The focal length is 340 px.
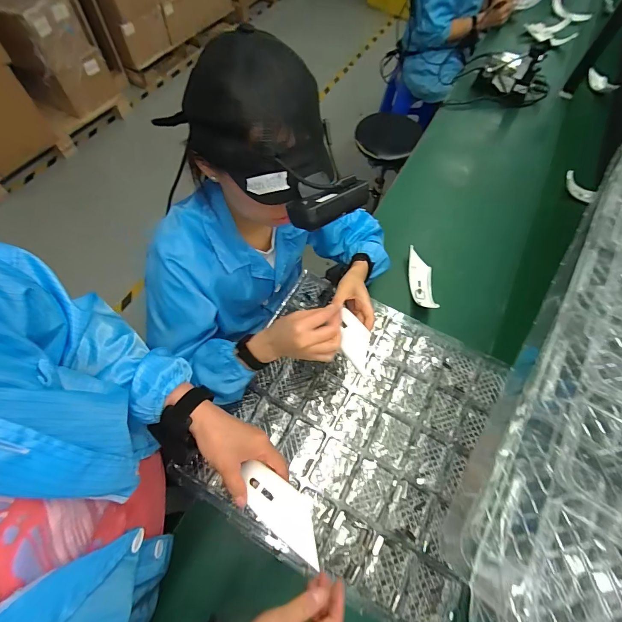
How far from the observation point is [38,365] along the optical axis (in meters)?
0.26

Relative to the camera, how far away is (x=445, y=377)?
0.70m

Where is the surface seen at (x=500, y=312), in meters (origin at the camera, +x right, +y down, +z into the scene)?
(0.495, 0.003, 0.888)

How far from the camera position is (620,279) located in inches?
10.74

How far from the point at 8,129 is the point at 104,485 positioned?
2.21 metres

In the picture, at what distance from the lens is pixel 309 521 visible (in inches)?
15.93

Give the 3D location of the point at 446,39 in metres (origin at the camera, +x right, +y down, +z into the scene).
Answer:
(0.599, -1.195, 1.497)

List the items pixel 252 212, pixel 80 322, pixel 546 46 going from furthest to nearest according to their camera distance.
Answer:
pixel 546 46
pixel 252 212
pixel 80 322

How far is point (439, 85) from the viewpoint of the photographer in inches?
63.32

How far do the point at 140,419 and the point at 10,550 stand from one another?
192 mm

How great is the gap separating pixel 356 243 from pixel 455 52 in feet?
4.72

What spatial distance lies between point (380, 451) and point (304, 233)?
1.450 feet

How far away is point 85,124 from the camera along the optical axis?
83.12 inches

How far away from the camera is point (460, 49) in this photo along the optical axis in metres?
1.55

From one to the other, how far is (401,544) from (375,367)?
0.31m

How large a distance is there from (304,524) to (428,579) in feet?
0.97

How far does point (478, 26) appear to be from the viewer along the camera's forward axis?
4.634 ft

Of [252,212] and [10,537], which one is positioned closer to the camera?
[10,537]

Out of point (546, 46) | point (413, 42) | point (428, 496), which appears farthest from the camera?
point (413, 42)

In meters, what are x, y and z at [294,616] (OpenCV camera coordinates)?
(-0.016, 0.310, 0.344)

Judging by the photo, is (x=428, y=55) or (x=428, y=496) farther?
(x=428, y=55)

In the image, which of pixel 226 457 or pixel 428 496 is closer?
pixel 226 457

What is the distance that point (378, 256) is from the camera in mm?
718
